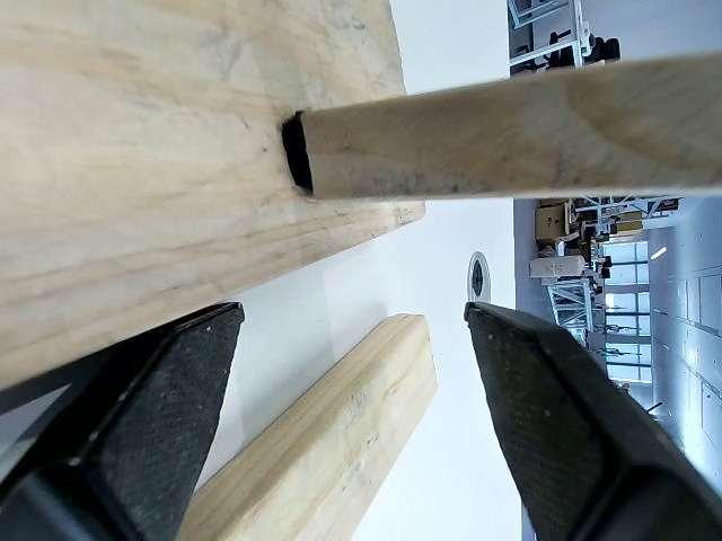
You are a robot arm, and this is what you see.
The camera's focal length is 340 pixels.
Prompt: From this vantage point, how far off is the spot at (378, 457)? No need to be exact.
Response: Approx. 13 centimeters

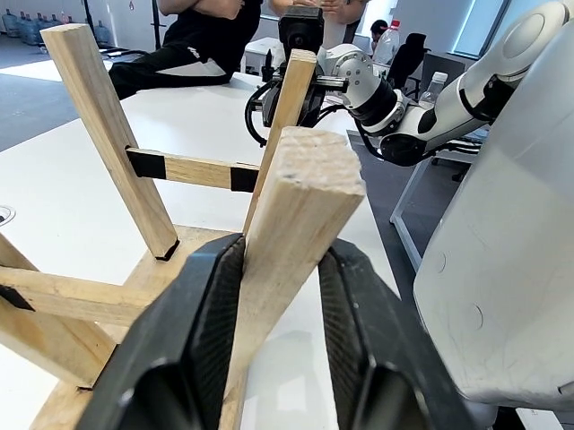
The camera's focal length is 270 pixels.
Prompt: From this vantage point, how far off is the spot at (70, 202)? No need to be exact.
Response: Approx. 40 centimeters

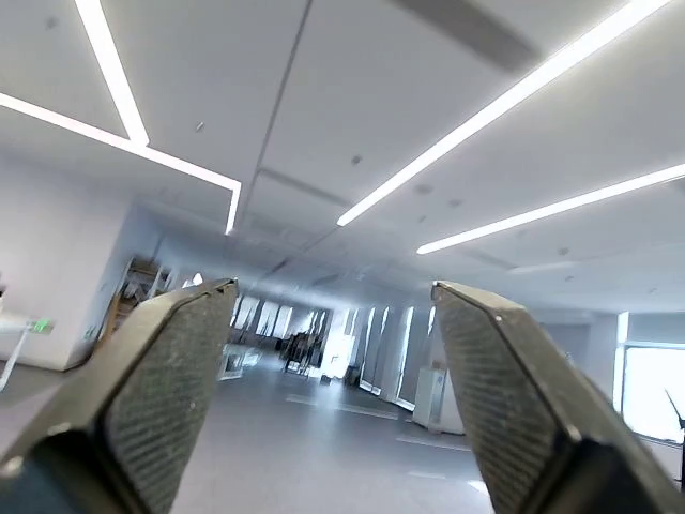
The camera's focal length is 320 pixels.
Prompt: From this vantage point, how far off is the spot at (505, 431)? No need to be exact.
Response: Approx. 6 centimeters

